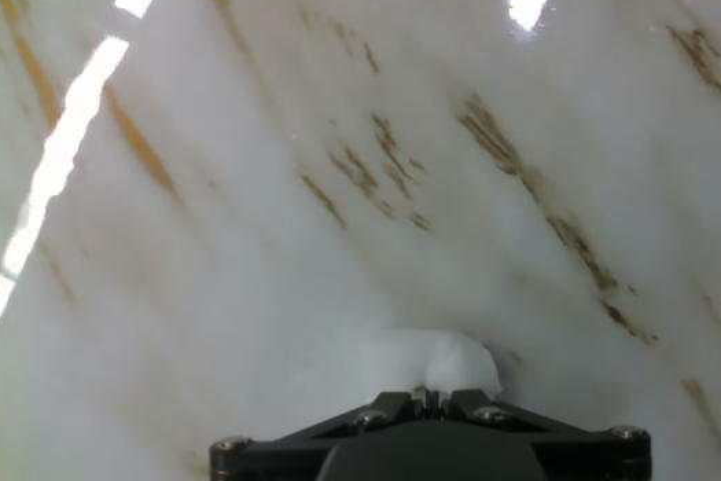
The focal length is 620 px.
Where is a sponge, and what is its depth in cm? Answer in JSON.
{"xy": [437, 359], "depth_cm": 24.4}
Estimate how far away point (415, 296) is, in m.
0.264
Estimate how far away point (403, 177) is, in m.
0.264
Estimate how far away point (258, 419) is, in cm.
26.2
